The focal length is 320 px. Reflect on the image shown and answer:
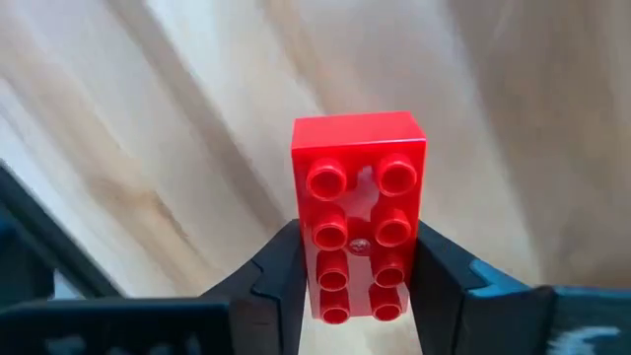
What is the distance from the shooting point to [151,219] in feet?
0.456

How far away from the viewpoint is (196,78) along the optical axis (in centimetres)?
11.5

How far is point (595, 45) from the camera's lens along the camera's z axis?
0.341 ft

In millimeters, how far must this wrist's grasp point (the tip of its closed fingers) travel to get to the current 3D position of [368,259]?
21

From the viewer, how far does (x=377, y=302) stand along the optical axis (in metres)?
0.092

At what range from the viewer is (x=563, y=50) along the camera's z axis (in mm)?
105

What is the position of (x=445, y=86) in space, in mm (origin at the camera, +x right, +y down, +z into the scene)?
(43, -33, 112)

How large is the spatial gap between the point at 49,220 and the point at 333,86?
14.0cm

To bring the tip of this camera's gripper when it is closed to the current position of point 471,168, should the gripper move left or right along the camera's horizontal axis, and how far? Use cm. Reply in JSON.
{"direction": "right", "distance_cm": 4.7}

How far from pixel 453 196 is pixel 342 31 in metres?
0.075

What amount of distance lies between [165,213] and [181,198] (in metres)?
0.011

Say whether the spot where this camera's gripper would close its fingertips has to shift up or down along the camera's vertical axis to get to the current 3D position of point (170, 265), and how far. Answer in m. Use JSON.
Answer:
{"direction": "down", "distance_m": 0.022}

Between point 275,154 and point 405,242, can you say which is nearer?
point 405,242

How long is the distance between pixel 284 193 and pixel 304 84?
0.044 metres

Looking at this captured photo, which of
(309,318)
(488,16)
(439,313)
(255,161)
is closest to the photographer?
(439,313)

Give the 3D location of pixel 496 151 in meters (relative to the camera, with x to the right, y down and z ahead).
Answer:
(0.066, -0.010, 0.119)

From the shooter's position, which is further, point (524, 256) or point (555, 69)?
point (524, 256)

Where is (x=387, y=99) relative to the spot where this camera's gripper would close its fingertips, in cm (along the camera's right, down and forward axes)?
(1.3, -4.7, 0.5)

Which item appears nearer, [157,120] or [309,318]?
[157,120]

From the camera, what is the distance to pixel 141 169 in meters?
0.130

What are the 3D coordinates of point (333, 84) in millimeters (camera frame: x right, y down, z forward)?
(4, -34, 114)

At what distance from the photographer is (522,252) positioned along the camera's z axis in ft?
0.444

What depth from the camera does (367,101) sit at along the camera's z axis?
0.378ft

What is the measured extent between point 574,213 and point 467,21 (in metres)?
0.088

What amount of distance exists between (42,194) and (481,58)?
0.184 meters

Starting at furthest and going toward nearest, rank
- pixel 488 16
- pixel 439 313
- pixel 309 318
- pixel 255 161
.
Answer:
pixel 309 318 → pixel 255 161 → pixel 488 16 → pixel 439 313

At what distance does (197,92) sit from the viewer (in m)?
0.117
